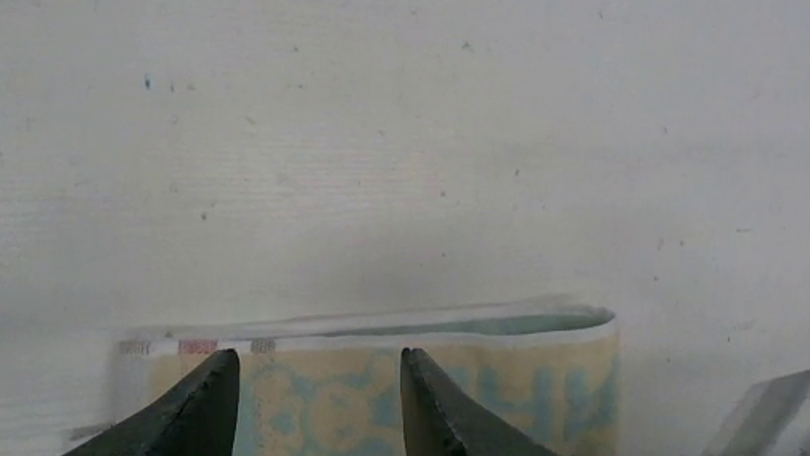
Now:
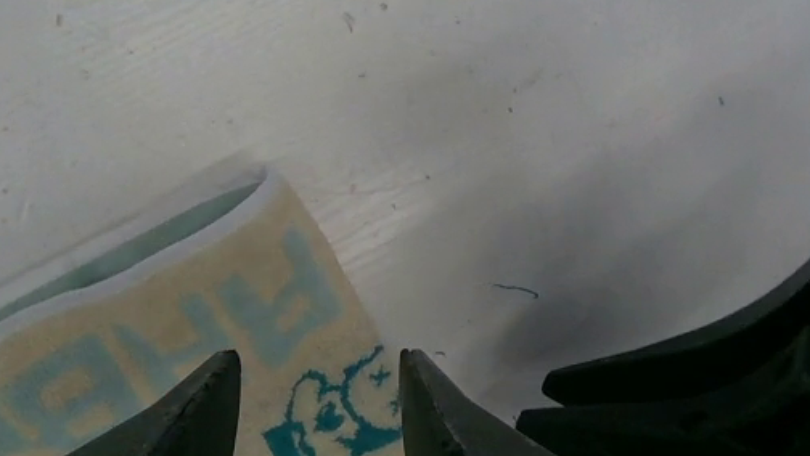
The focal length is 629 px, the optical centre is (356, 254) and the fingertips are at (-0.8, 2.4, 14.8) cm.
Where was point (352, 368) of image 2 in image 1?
out of view
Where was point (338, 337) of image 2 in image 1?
[602, 441]
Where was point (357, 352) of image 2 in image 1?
out of view
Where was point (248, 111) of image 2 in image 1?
[587, 270]
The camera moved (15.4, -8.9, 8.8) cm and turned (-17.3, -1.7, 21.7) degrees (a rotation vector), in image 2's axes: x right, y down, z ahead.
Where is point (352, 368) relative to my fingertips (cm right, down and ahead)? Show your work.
Same point in image 1: out of view, so can't triangulate
Depth ≈ 24.8 cm
Right of the camera = (x − centre x) × depth / focal length = (352 − 356) × 24.8 / 629 = -0.2 cm
Down from the camera = (y − centre y) × depth / focal length = (368 − 254) × 24.8 / 629 = 4.5 cm
From the fingertips = (right, down, depth) − fingertips = (-0.2, 4.5, 24.8) − (-0.8, 2.4, 14.8) = (0.6, 2.1, 10.0) cm
Between the fingers? no
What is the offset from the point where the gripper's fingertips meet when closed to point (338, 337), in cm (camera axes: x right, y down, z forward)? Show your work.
Same point in image 1: (602, 441)
Lens distortion: small
With the camera's turn undone = (602, 441) rotated by (17.3, 1.7, -21.7) degrees = (634, 146)
Parallax in x = 634 − 338 = 296 px
Pixels from centre = 634 − 356 = 278 px
Depth = (focal length × move right − pixels from centre × move ahead) / parallax = (629 × 15.4 − 278 × 8.8) / 296 = (9686.6 − 2446.4) / 296 = 7240.2 / 296 = 24.5 cm
Right of the camera = (x − centre x) × depth / focal length = (338 − 356) × 24.5 / 629 = -0.7 cm
Down from the camera = (y − centre y) × depth / focal length = (337 − 254) × 24.5 / 629 = 3.2 cm
From the fingertips = (right, down, depth) − fingertips = (-0.7, 3.2, 24.5) − (-0.8, 2.4, 14.8) = (0.1, 0.8, 9.7) cm
Between the fingers? no
